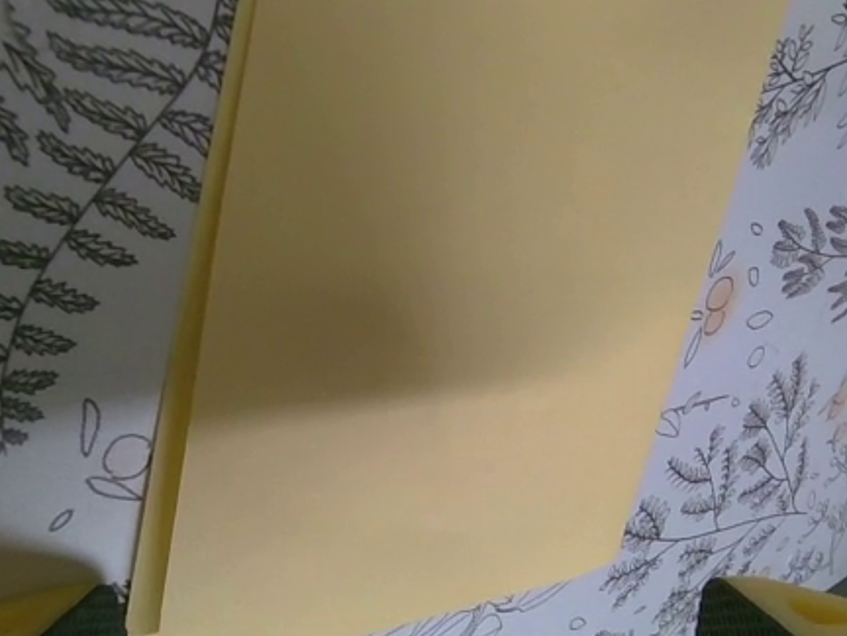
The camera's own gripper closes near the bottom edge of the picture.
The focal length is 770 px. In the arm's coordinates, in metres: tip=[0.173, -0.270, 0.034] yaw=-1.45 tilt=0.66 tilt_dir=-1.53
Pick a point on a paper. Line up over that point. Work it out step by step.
Paper: pixel (487, 254)
Going straight down, the gripper lands at: (312, 516)
Offset right in the picture: about 0.031 m
Offset up in the picture: about 0.032 m
Picture right, in the arm's axes = (cos(yaw), sin(yaw)) = (cos(-1.45), sin(-1.45)) = (0.121, -0.993)
Picture up, in the arm's axes = (-sin(yaw), cos(yaw)) = (0.993, 0.121)
Move = offset right * picture right + offset up * picture up = 0.031 * (0.121, -0.993) + 0.032 * (0.993, 0.121) = (0.036, -0.027) m
Target = tip + move = (0.173, -0.270) + (0.036, -0.027) = (0.209, -0.297) m
Distance to move = sqrt(0.036^2 + (-0.027)^2) = 0.045 m
Lined up to begin with (within 0.02 m)? 0.045 >= 0.02, so no
